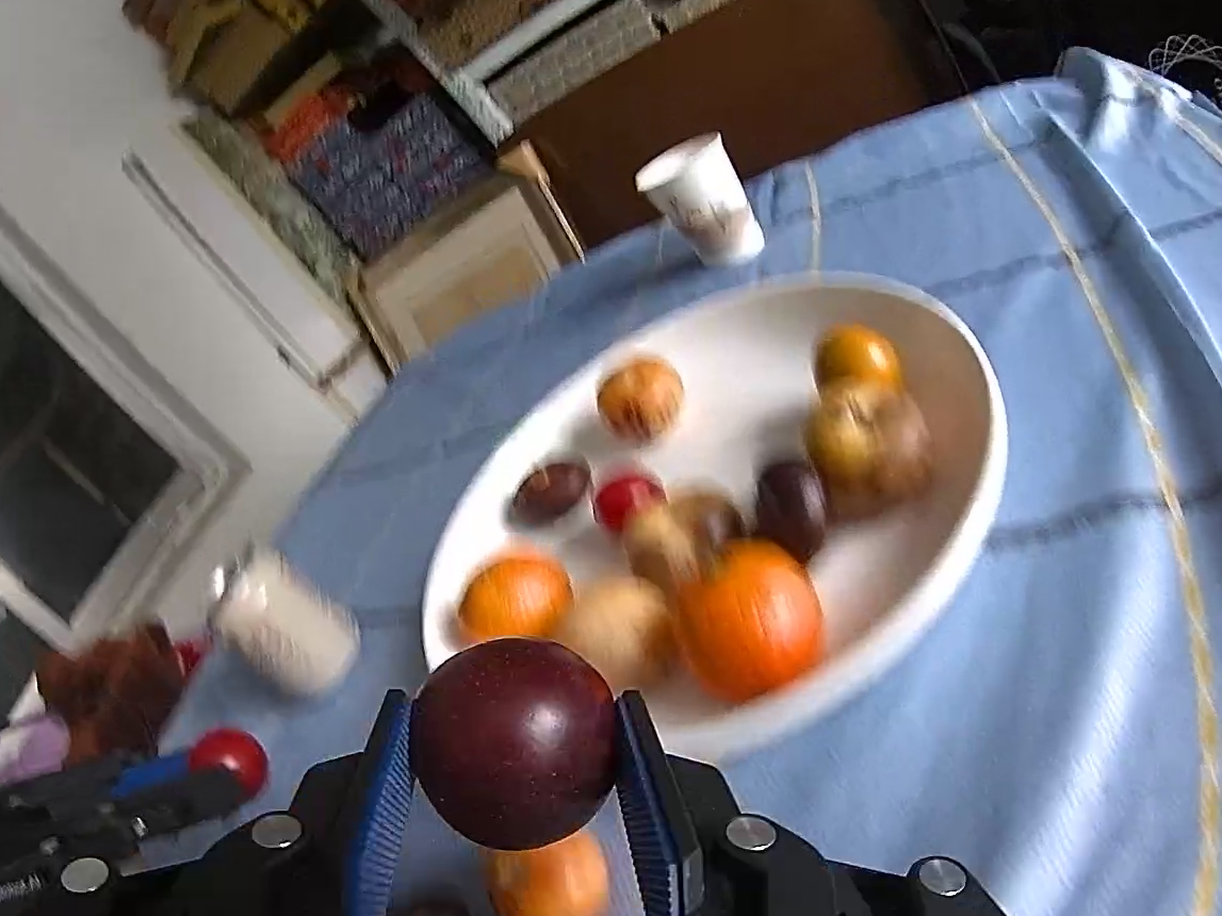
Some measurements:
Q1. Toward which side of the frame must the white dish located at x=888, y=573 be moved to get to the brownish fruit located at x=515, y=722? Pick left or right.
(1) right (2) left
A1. (2) left

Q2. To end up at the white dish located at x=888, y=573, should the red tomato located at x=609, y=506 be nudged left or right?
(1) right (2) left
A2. (1) right

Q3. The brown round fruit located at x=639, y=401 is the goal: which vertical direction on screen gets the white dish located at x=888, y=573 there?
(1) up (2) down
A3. (1) up

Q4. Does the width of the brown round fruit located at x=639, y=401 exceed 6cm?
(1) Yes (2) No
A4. (2) No

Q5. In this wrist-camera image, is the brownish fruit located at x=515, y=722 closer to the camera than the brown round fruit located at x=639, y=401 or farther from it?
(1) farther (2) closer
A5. (2) closer

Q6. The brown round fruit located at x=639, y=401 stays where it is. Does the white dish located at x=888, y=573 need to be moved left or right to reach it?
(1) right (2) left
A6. (2) left

